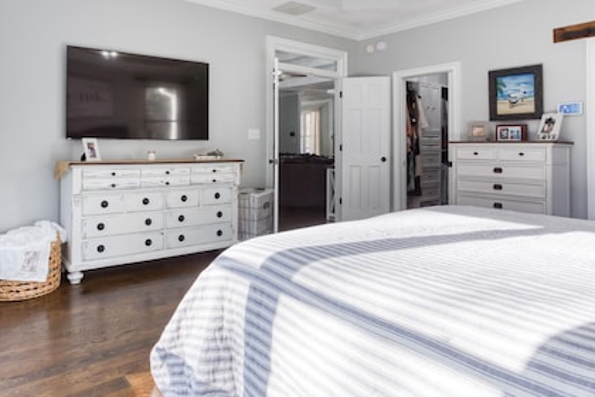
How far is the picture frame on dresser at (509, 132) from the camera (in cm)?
420.7
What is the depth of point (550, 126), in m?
3.947
